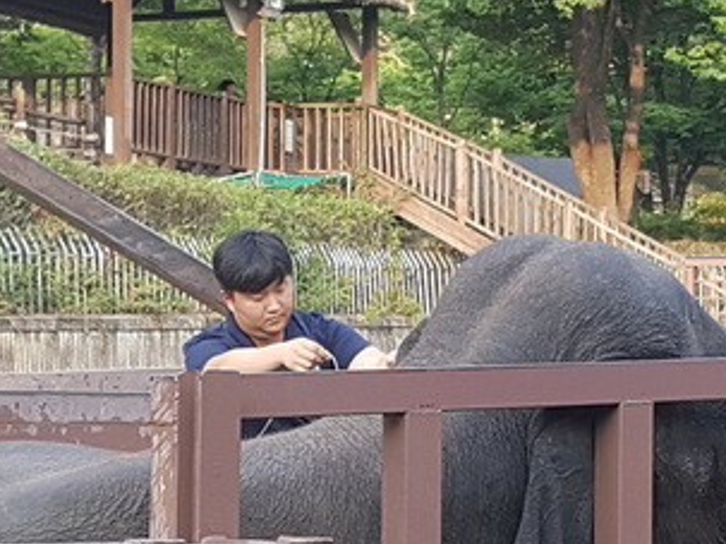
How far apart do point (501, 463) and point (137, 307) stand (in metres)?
17.4

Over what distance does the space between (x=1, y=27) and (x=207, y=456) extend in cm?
3814

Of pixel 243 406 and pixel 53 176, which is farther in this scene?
pixel 53 176

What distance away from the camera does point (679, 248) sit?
34562 millimetres

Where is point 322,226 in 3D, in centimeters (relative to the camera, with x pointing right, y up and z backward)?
(-45, 51, -2858)

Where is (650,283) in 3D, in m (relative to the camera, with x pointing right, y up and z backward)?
(0.56, -0.02, -4.99)

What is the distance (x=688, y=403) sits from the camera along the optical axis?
502 centimetres

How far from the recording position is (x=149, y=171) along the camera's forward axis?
2656cm

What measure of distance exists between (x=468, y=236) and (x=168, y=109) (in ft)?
12.5

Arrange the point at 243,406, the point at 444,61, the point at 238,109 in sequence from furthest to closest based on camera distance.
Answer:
the point at 444,61 → the point at 238,109 → the point at 243,406

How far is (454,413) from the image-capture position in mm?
4873

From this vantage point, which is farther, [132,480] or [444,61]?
[444,61]

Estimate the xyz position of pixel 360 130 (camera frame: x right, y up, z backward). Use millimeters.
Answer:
(-30, 1737, -31634)

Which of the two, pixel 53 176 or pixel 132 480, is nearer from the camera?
pixel 132 480

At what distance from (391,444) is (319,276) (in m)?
21.0

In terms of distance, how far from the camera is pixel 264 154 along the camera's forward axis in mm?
31782

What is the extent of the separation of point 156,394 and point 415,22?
3723 cm

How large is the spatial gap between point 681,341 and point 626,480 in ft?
2.14

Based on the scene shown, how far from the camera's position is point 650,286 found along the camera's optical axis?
4.99 m

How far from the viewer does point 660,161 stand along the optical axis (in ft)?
147

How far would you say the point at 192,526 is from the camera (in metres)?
3.87

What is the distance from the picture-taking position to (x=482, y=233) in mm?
30100

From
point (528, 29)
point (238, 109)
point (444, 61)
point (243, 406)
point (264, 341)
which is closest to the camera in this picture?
point (243, 406)
